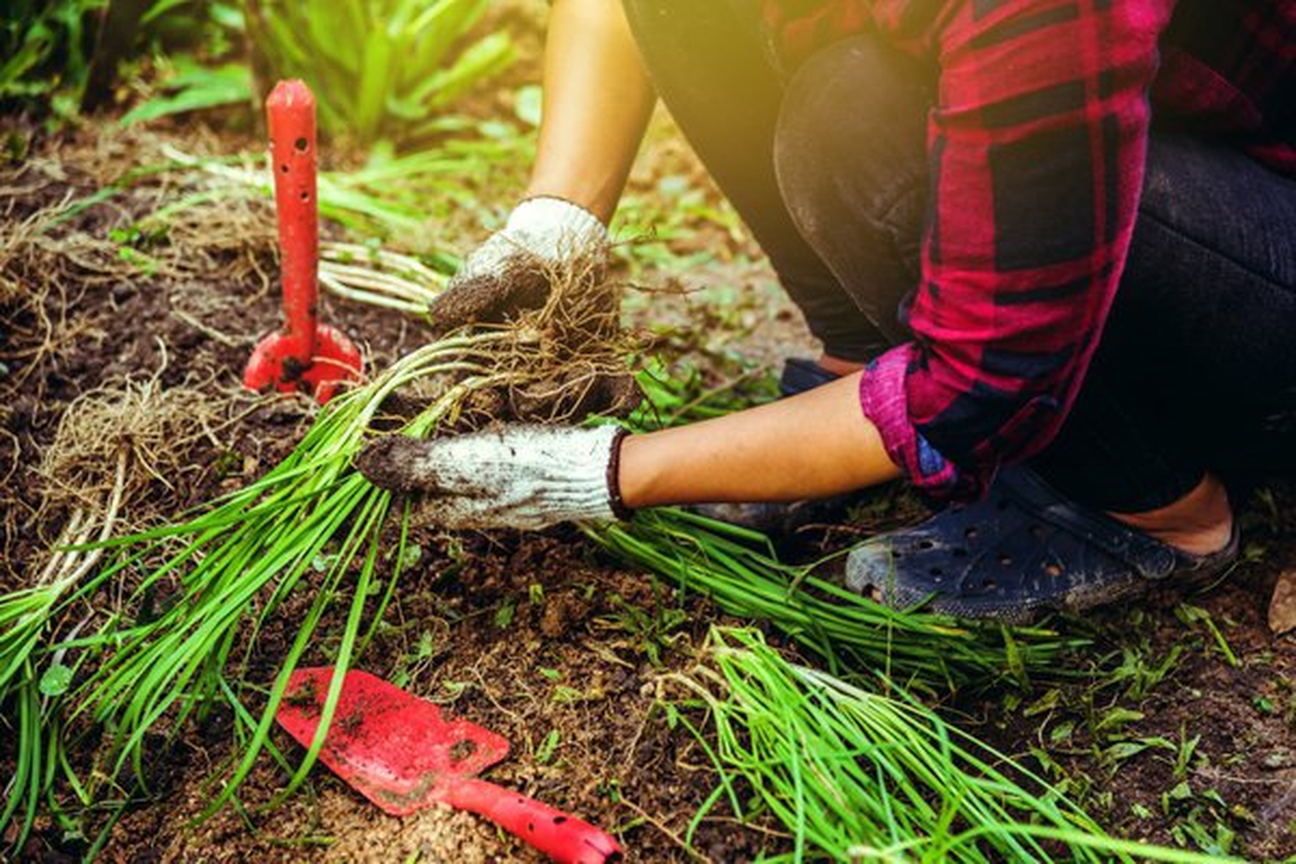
Camera-to-red garden trowel near column 301, row 258 range? Roughly is fine.
1.11 metres.

Camera-to-gardening glove near column 504, row 476 range? Roughly is fine.
1.01 metres.

Camera-to-purple shirt cuff near column 901, row 430 range? Roughly is fine.
0.96 metres.

